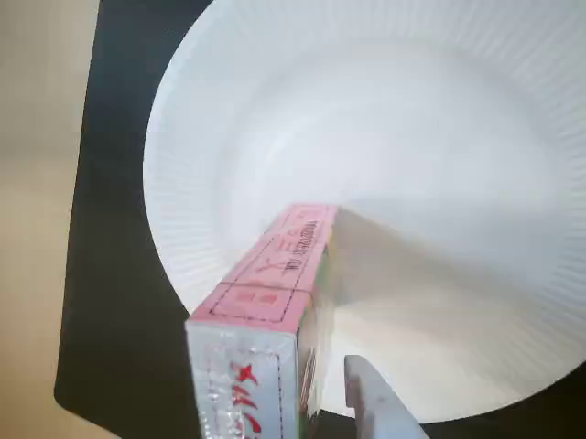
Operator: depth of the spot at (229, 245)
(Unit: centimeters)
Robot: Roughly 17.3 centimeters.
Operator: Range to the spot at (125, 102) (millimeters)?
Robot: Roughly 174 millimeters.
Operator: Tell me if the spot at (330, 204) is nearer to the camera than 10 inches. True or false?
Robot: True.
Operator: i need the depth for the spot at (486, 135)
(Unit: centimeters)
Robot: Roughly 13.7 centimeters.
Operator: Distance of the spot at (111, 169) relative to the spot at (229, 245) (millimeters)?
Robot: Roughly 63 millimeters.
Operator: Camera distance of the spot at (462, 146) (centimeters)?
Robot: Roughly 14.1 centimeters.
